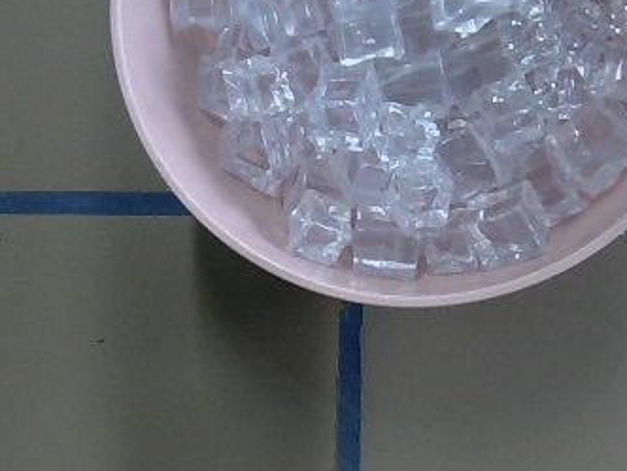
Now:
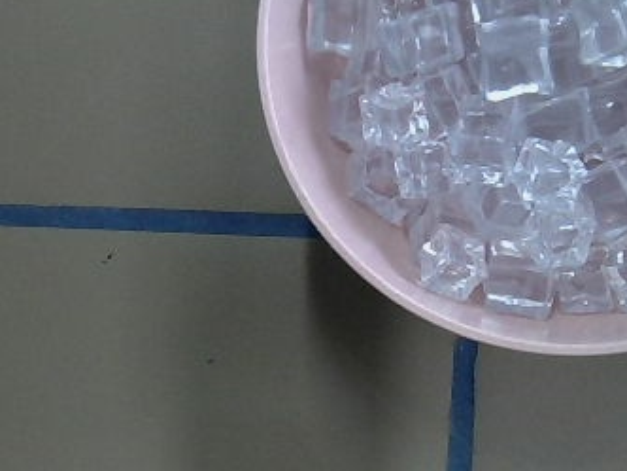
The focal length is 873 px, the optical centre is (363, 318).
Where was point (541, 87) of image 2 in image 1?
[395, 54]
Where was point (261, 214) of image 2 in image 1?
[147, 194]
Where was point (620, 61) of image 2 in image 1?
[472, 26]
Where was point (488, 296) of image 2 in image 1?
[355, 259]
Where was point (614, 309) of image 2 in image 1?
[479, 268]
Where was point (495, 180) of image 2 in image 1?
[356, 145]
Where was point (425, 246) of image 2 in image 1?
[294, 213]
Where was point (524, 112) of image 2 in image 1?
[382, 79]
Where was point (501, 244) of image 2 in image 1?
[370, 210]
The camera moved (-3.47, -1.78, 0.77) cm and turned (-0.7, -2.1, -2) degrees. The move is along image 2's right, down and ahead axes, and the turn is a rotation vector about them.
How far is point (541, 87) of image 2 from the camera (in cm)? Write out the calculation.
Match in image 1: (395, 54)
Lens distortion: small
Corrected for the turn = (395, 54) rotated by (0.7, 2.1, 2) degrees = (437, 44)
Parallax in x = 437 - 541 = -104 px
Pixels from centre = 437 - 363 = 74 px
Depth = (focal length × move right - pixels from centre × move ahead) / parallax = (873 × (-3.47) - 74 × 0.77) / (-104) = (-3029.31 - 56.98) / (-104) = -3086.29 / (-104) = 29.7 cm
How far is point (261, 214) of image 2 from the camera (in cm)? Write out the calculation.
Match in image 1: (147, 194)
Lens distortion: small
Corrected for the turn = (147, 194) rotated by (0.7, 2.1, 2) degrees = (185, 177)
Parallax in x = 185 - 261 = -76 px
Pixels from centre = 185 - 363 = -178 px
Depth = (focal length × move right - pixels from centre × move ahead) / parallax = (873 × (-3.47) - (-178) × 0.77) / (-76) = (-3029.31 - (-137.06)) / (-76) = -2892.25 / (-76) = 38.1 cm
